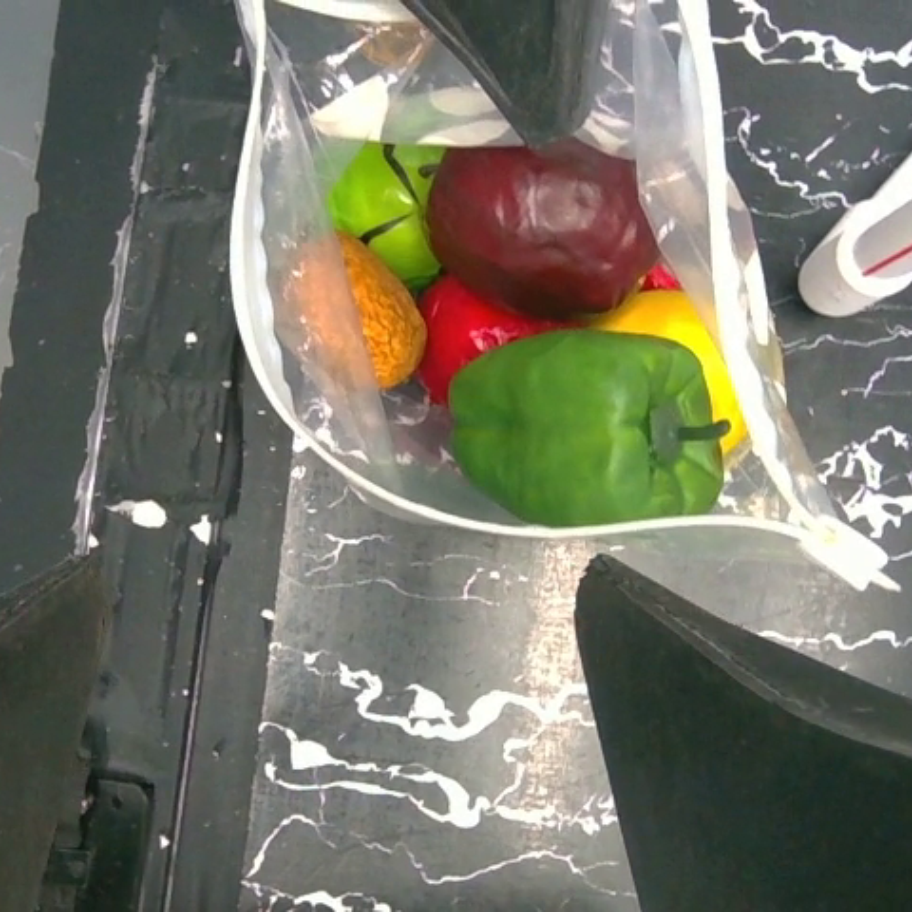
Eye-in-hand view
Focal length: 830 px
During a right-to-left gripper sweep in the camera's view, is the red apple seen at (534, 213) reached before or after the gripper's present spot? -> Before
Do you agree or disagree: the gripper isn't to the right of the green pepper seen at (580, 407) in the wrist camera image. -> Agree
